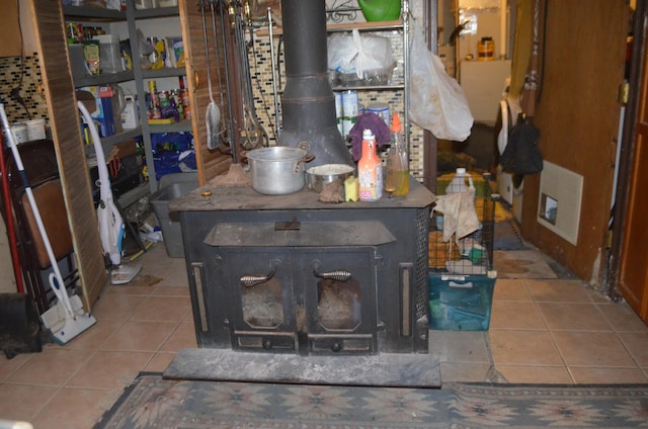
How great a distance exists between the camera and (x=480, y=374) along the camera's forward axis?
86.5 inches

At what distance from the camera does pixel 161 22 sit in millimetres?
3969

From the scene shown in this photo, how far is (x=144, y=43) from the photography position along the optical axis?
12.4 ft

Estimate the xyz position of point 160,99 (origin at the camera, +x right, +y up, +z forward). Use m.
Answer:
(-1.19, 0.84, 3.91)

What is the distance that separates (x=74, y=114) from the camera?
288cm

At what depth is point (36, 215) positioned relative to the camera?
2490 millimetres

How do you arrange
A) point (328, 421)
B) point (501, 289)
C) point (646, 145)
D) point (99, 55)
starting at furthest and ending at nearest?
point (99, 55) > point (501, 289) > point (646, 145) > point (328, 421)

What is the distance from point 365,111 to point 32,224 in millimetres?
1704

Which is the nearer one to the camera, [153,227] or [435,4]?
[435,4]

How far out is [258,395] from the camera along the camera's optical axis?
2.13m

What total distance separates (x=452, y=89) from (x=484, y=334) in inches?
47.7

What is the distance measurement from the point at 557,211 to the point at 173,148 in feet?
8.78

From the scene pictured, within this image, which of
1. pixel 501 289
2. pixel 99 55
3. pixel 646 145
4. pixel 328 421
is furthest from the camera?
pixel 99 55

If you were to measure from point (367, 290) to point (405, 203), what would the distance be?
37 cm

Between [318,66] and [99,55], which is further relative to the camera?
[99,55]

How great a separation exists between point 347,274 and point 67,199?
1542 mm

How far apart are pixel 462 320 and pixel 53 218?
82.6 inches

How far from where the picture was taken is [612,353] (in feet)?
7.54

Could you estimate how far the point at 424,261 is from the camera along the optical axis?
212cm

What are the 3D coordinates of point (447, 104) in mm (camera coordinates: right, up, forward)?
(617, 551, 2684)

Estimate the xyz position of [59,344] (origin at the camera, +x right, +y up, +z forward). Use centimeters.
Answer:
(-127, -62, 256)

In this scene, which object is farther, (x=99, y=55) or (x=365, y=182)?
(x=99, y=55)

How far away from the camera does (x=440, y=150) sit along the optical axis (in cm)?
607
